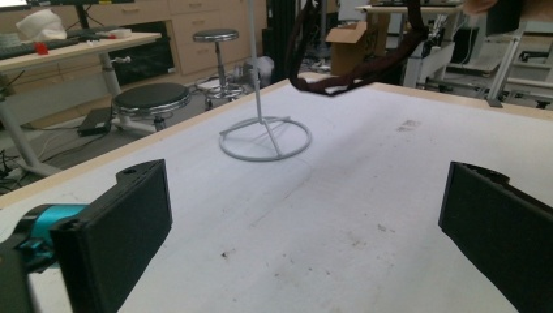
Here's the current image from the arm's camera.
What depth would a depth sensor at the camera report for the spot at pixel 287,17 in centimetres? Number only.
263
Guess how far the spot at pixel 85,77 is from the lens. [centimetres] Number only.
167
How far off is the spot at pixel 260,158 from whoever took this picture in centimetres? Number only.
37
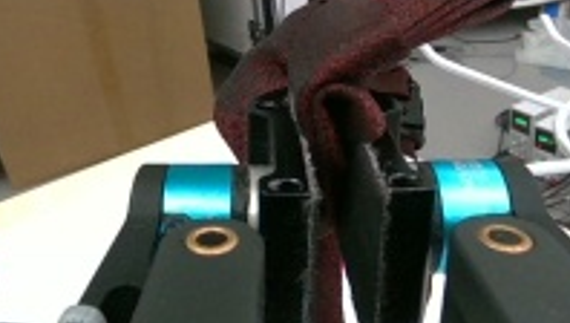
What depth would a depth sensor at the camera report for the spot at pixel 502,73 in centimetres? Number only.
251
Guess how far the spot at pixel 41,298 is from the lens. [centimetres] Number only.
48
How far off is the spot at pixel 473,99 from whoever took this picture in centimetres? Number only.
239
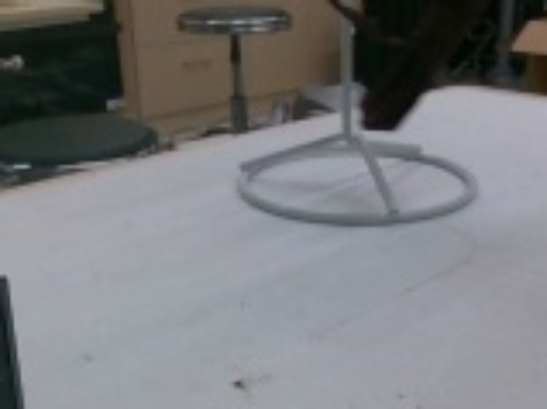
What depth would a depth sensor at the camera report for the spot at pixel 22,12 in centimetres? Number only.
157
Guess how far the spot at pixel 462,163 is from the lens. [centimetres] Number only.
48
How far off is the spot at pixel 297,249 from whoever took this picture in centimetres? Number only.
35
